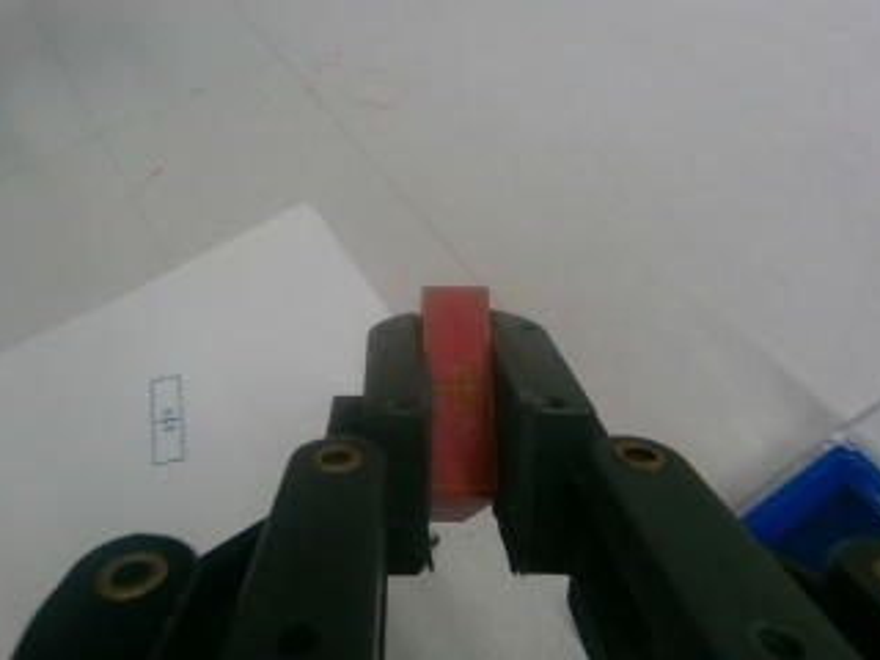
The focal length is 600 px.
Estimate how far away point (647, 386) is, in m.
0.19
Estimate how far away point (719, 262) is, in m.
0.21
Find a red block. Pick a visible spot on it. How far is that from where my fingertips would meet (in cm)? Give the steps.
Where the fingertips would meet: pixel (444, 364), depth ≈ 11.2 cm
Red block: pixel (457, 312), depth ≈ 10.3 cm
Forward = object depth − fingertip depth = 10.3 − 11.2 = -0.9 cm
Right of the fingertips ≈ 0.1 cm
Down from the fingertips ≈ -0.9 cm
Total distance = √(forward² + right² + down²) = √((-0.9)² + 0.1² + (-0.9)²) = 1.3 cm
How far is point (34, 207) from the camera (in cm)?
24.8
